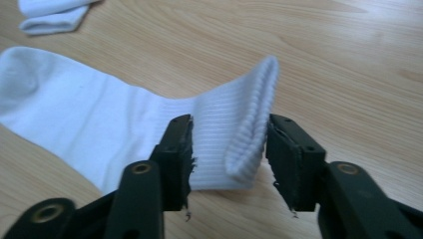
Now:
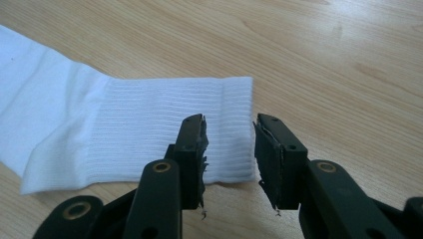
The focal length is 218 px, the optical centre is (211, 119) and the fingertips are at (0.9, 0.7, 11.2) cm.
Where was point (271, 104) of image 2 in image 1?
[315, 115]
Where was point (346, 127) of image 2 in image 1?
[395, 135]
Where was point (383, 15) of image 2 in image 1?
out of view
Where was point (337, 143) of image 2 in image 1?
[386, 151]
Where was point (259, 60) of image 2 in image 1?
[299, 73]
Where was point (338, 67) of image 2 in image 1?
[381, 74]
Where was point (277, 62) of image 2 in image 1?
[317, 74]
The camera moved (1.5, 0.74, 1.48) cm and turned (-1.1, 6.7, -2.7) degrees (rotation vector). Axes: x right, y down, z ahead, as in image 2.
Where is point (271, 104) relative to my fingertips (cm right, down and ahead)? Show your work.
In image 1: (315, 115)
Lens distortion: small
With the camera's turn undone = (315, 115) rotated by (1.1, -6.7, 2.7) degrees = (285, 115)
Disparity in x = 285 - 271 = 14 px
Pixels from centre = 285 - 211 = 74 px
Depth = (focal length × move right - pixels from centre × move ahead) / disparity = (218 × 1.5 - 74 × 1.48) / 14 = (327 - 109.52) / 14 = 217.48 / 14 = 15.5 cm
Right of the camera = (x - centre x) × depth / focal length = (271 - 211) × 15.5 / 218 = 4.3 cm
Down from the camera = (y - centre y) × depth / focal length = (104 - 119) × 15.5 / 218 = -1.1 cm
Offset = (right, down, depth) - fingertips = (4.3, -1.1, 15.5) - (0.9, 0.7, 11.2) = (3.4, -1.8, 4.3) cm
Is that point where the fingertips would close? no
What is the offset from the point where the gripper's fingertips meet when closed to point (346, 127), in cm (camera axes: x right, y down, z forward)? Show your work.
In image 1: (395, 135)
Lens distortion: small
With the camera's turn undone = (395, 135) rotated by (1.1, -6.7, 2.7) degrees = (354, 137)
Disparity in y = 137 - 127 = 10 px
Pixels from centre = 137 - 119 = 18 px
Depth = (focal length × move down - pixels from centre × move ahead) / disparity = (218 × 0.74 - 18 × 1.48) / 10 = (161.32 - 26.64) / 10 = 134.68 / 10 = 13.5 cm
Right of the camera = (x - centre x) × depth / focal length = (346 - 211) × 13.5 / 218 = 8.4 cm
Down from the camera = (y - centre y) × depth / focal length = (127 - 119) × 13.5 / 218 = 0.5 cm
Offset = (right, down, depth) - fingertips = (8.4, 0.5, 13.5) - (0.9, 0.7, 11.2) = (7.5, -0.2, 2.3) cm
Is that point where the fingertips would close? no
